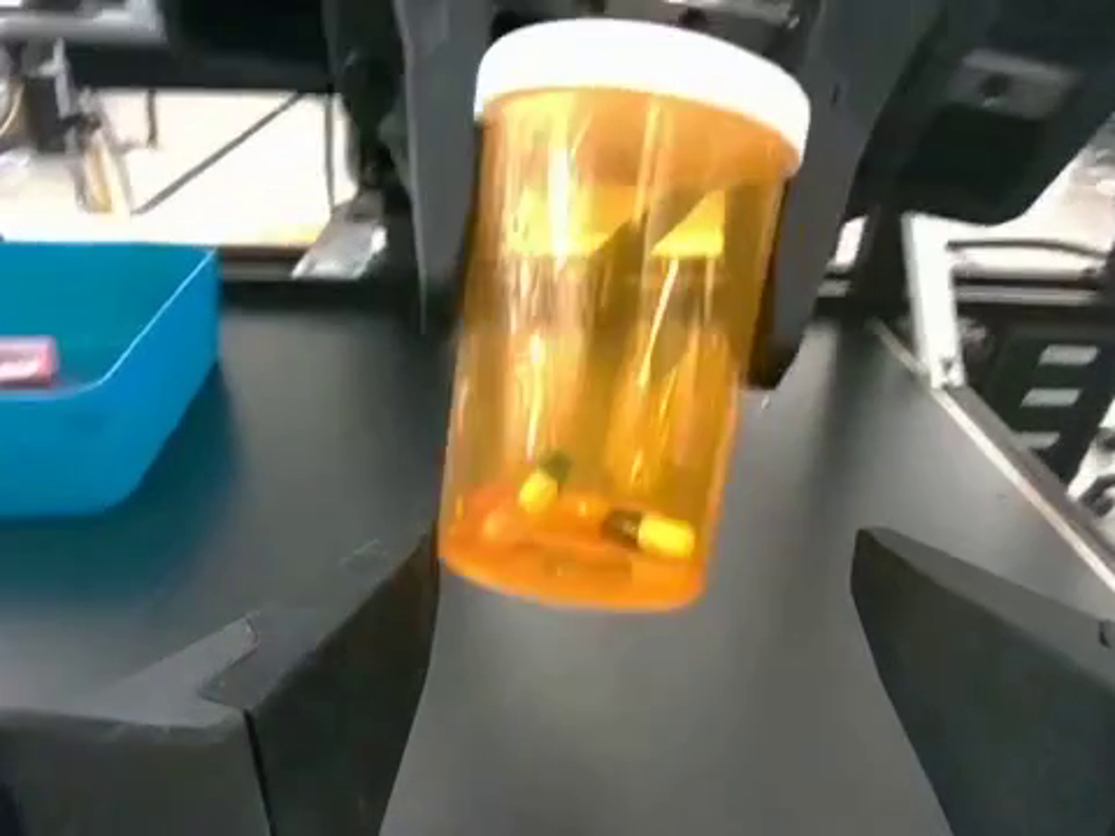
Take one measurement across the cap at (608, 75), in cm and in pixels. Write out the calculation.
Physical span ≈ 4.0 cm
Opposite edges: (484, 59), (807, 101)
Apparent span = √((807 - 484)² + (101 - 59)²) = 326 px
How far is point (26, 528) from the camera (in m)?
0.330
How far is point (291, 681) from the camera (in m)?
0.063
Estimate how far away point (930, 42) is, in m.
0.126
